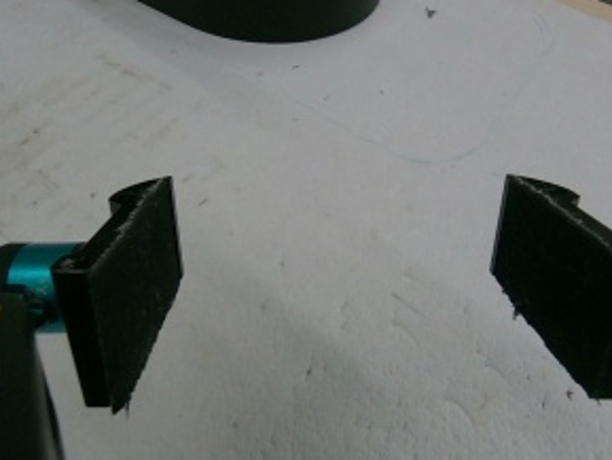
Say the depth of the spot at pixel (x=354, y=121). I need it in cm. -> That's 22.1cm.
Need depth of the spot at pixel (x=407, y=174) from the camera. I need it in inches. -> It's roughly 8.0in from the lens.
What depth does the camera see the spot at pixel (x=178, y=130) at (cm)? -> Looks like 20.9cm.
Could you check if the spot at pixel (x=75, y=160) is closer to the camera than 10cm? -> No
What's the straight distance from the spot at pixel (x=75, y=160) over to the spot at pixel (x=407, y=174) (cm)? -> That's roughly 14.3cm.
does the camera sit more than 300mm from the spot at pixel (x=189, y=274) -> No
